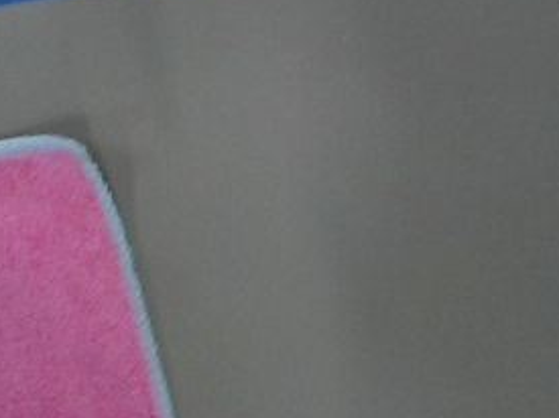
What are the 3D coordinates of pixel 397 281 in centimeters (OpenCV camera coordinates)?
(3.6, 2.2, 29.3)

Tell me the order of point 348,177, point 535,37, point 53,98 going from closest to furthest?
point 535,37 < point 348,177 < point 53,98

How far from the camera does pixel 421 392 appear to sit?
29.9 centimetres

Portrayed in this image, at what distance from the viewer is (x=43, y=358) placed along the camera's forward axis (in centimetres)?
33.7

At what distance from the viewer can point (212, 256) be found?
31.1cm

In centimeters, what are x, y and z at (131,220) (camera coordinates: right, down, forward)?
(-4.9, 0.3, 31.7)

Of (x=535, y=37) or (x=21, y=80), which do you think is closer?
(x=535, y=37)

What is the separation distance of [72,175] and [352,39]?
106mm

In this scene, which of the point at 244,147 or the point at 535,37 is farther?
the point at 244,147

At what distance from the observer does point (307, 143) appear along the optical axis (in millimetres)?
291

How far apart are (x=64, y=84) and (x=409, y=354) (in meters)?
0.143

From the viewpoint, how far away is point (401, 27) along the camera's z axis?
10.78 inches

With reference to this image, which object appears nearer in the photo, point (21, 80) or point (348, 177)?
point (348, 177)

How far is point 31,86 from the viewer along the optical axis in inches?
12.49

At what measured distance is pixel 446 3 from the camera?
26.8 cm

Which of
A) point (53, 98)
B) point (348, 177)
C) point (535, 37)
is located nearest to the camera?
point (535, 37)

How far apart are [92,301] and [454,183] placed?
5.11 inches

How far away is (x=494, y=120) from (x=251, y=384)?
0.389 feet

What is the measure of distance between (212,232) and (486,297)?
0.089m

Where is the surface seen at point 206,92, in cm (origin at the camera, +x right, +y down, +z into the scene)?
(-2.3, -3.7, 29.8)

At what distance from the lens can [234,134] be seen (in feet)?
0.978

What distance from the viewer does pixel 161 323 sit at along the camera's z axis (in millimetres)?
322

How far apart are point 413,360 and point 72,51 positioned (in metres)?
0.149
